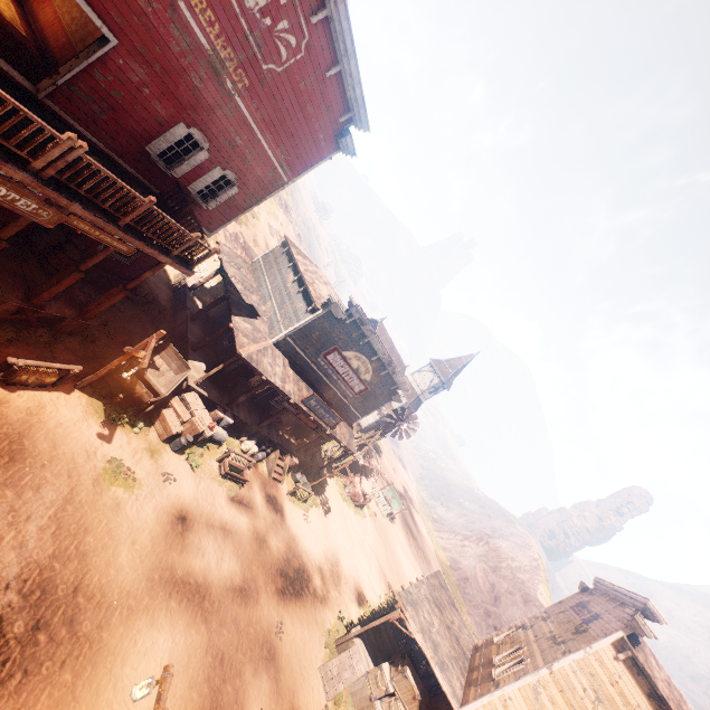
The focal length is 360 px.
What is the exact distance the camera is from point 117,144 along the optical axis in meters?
10.4

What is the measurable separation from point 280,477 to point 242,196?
14538 millimetres

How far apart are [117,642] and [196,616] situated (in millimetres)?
2643

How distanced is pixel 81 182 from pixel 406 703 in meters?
21.9

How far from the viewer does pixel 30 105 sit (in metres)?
8.23

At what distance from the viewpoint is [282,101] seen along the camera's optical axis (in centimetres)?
1176

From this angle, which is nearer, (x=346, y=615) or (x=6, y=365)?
(x=6, y=365)

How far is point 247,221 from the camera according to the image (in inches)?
1693

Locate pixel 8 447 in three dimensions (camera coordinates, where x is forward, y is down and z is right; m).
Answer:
(8.65, 2.25, -8.37)

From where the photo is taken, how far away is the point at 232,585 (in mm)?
12775

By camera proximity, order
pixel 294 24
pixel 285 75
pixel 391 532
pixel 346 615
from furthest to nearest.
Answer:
pixel 391 532, pixel 346 615, pixel 285 75, pixel 294 24

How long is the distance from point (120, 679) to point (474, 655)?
19530 millimetres

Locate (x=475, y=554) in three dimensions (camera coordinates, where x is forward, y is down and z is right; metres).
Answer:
(57.59, 32.13, 19.46)

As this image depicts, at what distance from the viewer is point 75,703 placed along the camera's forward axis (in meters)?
7.23

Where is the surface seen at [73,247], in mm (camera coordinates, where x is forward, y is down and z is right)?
(11684, -3490, -9188)

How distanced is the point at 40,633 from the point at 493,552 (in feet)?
216

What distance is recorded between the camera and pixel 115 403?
1161 centimetres

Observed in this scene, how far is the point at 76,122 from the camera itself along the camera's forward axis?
30.8 ft

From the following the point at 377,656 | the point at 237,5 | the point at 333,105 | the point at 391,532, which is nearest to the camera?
the point at 237,5

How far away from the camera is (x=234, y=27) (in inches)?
366

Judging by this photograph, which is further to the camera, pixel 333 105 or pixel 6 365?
pixel 333 105

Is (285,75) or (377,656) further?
(377,656)

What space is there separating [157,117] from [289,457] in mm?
16779
